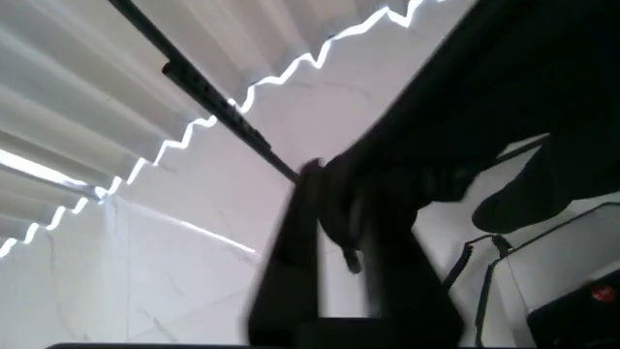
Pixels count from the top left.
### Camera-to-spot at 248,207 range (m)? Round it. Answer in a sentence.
Its depth is about 1.2 meters.

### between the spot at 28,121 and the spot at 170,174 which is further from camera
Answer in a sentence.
The spot at 170,174 is farther.

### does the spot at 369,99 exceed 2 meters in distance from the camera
No

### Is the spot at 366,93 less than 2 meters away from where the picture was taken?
Yes

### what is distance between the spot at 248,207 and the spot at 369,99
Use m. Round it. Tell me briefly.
Estimated: 0.6 meters.

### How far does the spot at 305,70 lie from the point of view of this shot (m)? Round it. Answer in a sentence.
The depth is 1.4 meters.

